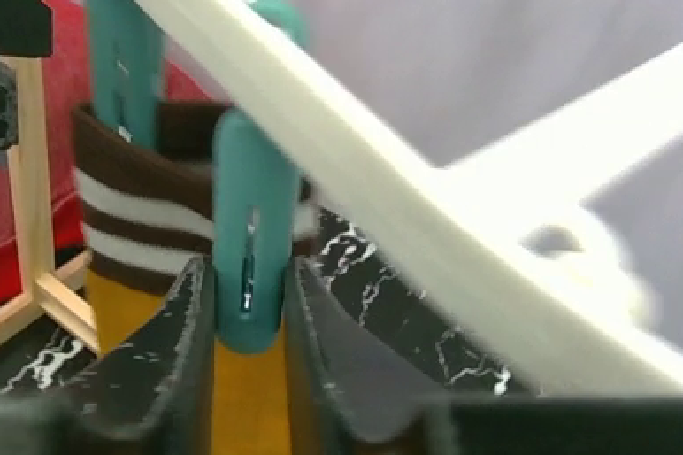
What's the distance between the gripper's fingertips and the teal peg at column 257, row 232, in cm? Leave out the unit.
2.3
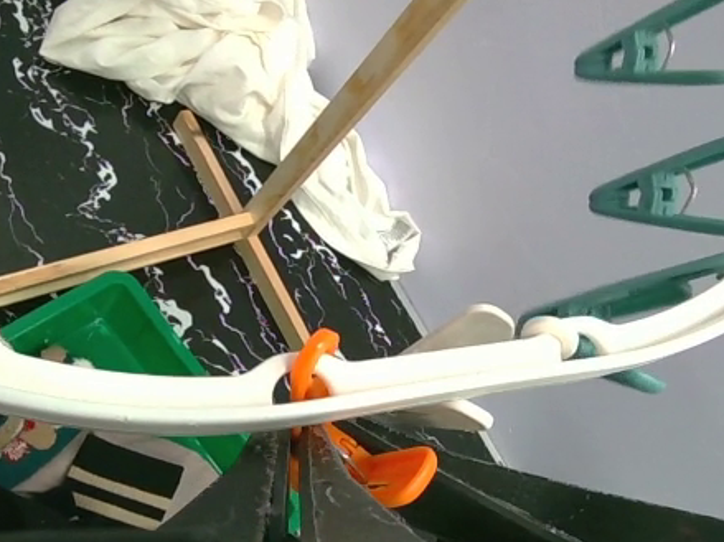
What's the distance between the gripper's fingertips and the wooden rack at column 396, row 63, in cm? Leave out the unit.
36.5
